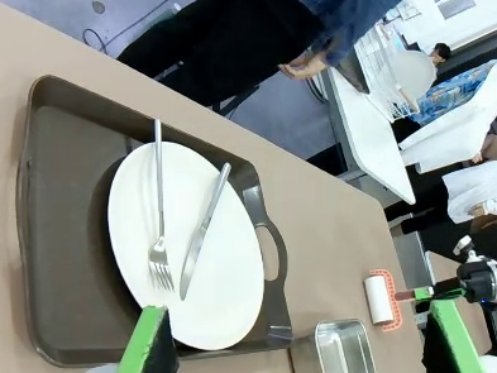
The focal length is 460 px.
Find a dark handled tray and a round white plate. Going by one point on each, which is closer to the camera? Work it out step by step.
Dark handled tray: pixel (80, 133), depth ≈ 45.8 cm
Round white plate: pixel (216, 314), depth ≈ 52.2 cm
Comparison: 45.8 < 52.2
Closer: dark handled tray
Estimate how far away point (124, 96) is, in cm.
54.6
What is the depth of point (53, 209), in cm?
39.7
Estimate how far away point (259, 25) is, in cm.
110.0
